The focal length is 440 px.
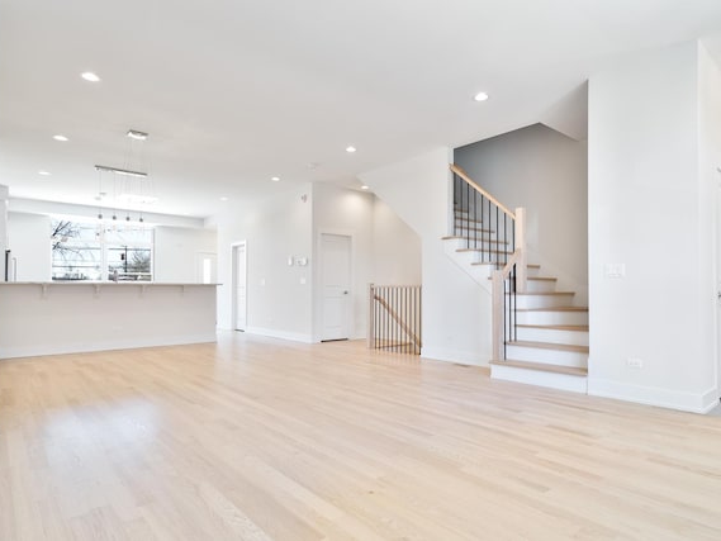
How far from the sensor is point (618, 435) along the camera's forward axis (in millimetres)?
2911

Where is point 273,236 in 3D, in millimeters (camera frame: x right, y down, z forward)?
(-1808, -708, 9144)

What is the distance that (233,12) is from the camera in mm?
3068

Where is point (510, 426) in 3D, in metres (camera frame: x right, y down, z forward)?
(1.09, 1.13, 3.13)

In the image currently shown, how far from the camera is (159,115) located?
497 cm

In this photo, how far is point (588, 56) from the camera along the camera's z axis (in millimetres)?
3661

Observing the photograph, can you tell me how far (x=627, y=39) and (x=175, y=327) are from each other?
7493mm

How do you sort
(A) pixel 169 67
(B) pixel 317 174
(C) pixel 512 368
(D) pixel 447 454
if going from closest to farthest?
1. (D) pixel 447 454
2. (A) pixel 169 67
3. (C) pixel 512 368
4. (B) pixel 317 174

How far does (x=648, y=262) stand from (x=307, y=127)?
3.91 m

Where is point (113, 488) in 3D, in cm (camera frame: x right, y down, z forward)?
(-124, 110, 224)

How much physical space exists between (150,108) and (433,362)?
4545 mm

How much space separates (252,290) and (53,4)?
7079 millimetres

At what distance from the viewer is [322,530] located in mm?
1826

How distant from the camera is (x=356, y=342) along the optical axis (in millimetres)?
8031

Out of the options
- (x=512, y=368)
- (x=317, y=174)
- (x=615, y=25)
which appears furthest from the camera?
(x=317, y=174)

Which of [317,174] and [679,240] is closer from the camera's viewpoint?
[679,240]

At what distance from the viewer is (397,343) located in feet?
25.7

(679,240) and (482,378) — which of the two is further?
(482,378)

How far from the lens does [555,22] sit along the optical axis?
316 centimetres

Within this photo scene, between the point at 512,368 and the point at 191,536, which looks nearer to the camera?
the point at 191,536

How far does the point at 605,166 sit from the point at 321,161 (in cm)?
411

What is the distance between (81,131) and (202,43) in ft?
9.62

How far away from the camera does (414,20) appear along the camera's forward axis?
3.16m
